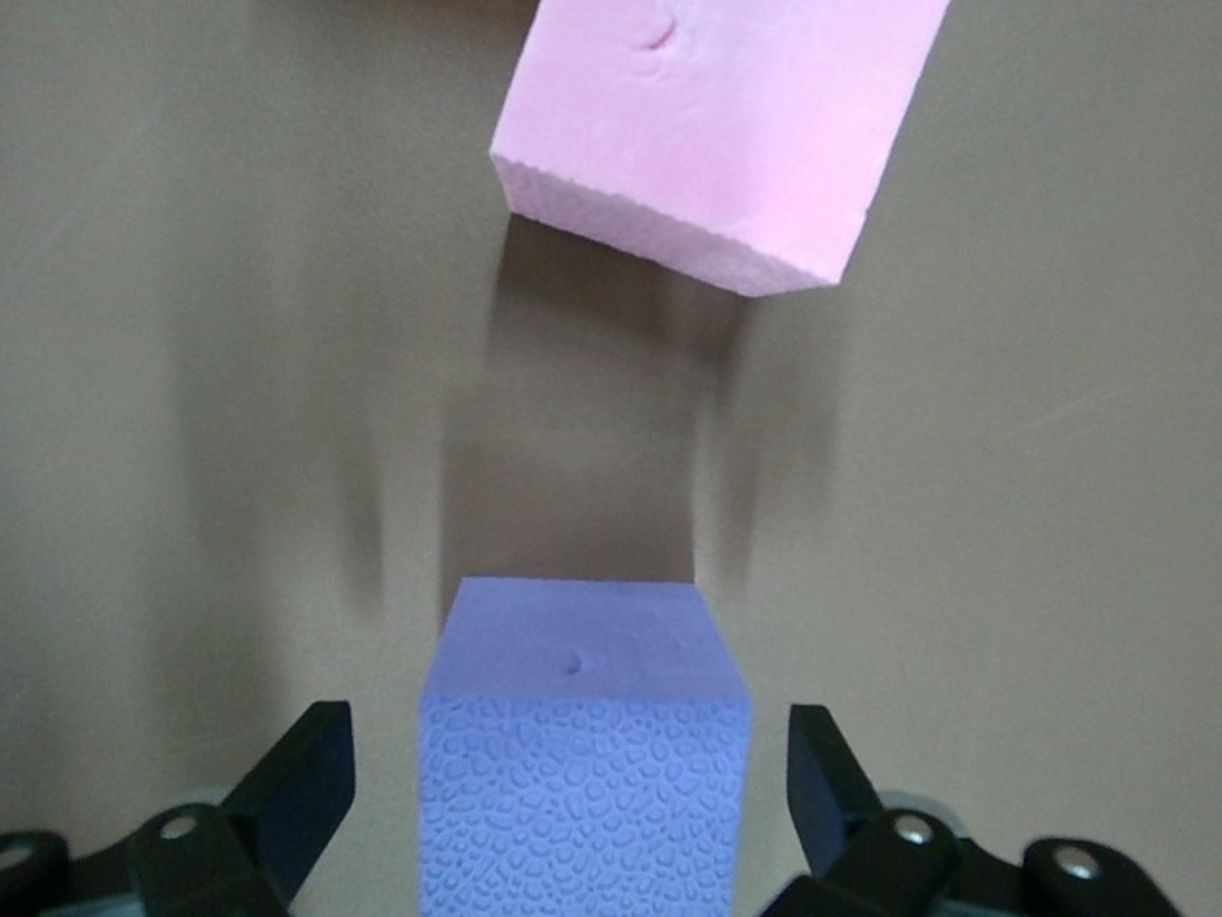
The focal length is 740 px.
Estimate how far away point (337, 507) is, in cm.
18.2
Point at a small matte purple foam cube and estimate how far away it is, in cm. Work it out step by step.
Location: (587, 705)
Opposite edges: (421, 746), (747, 746)
Apparent size = 747 - 421 = 326 px
Physical size ≈ 5.9 cm
Distance = focal length × physical size / apparent size = 740 × 5.9 / 326 = 13.4 cm
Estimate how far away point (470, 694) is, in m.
0.13
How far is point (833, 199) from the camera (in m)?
0.12
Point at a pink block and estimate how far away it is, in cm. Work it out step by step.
Location: (711, 138)
Opposite edges: (531, 34), (884, 162)
Apparent size = √((884 - 531)² + (162 - 34)²) = 375 px
Physical size ≈ 5.8 cm
Distance = focal length × physical size / apparent size = 740 × 5.8 / 375 = 11.4 cm
